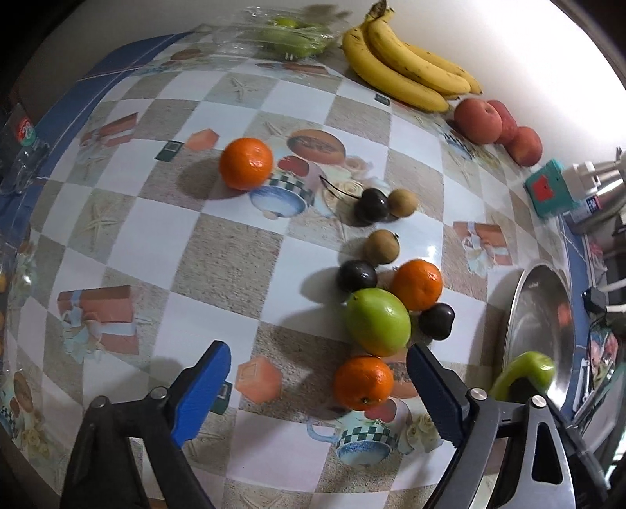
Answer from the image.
Q1. If you were moving the small orange at (418, 283) instead, would you move it left or right, as the camera sees it, to put it dead centre?
A1. Left

Q2. Pushing the small orange at (418, 283) from its right side in the image, would it travel toward the edge or the middle of the photo?
A2. The middle

